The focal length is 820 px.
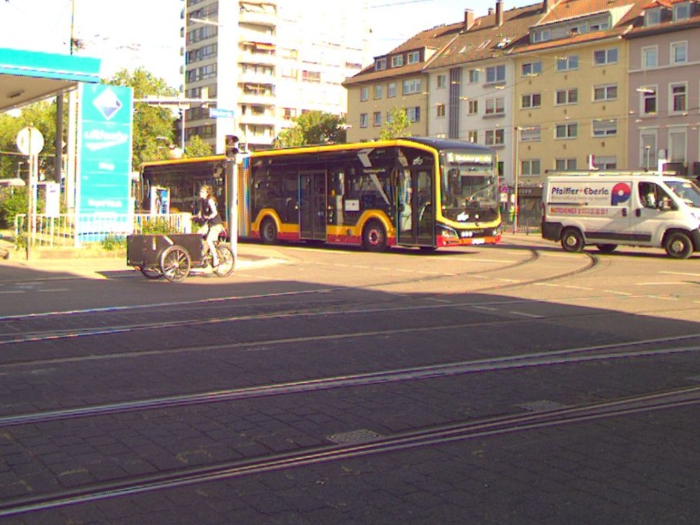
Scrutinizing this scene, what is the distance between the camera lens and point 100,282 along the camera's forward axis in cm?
1252

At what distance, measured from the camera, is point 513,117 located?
246 ft

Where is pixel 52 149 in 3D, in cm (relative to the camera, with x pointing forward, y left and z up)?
(3215, 1217, 441)

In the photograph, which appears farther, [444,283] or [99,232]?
[99,232]

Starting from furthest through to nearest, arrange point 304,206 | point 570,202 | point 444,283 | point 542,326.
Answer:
point 304,206 → point 570,202 → point 444,283 → point 542,326

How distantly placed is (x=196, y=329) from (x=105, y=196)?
1210 cm

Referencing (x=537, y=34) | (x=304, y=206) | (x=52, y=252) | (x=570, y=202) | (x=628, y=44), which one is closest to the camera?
(x=52, y=252)

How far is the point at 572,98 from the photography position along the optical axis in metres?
70.3

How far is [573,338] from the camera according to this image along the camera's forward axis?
857 centimetres

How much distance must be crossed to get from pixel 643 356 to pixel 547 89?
2647 inches

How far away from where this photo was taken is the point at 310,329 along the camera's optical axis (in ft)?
28.0

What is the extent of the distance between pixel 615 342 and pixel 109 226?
13.4 meters

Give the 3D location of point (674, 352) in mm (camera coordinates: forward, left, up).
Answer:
(8101, -2867, -756)

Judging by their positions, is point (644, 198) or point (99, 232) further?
point (644, 198)

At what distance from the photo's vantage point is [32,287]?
39.0 ft

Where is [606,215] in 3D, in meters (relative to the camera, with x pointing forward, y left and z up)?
(24.43, -7.02, 1.33)

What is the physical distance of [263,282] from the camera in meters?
13.0

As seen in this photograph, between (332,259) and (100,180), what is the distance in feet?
19.1

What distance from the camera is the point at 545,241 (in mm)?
25733

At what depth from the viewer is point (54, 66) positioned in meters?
22.1

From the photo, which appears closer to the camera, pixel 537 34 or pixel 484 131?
pixel 537 34

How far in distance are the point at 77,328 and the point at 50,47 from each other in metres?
16.6

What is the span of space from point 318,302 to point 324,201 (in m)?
15.5
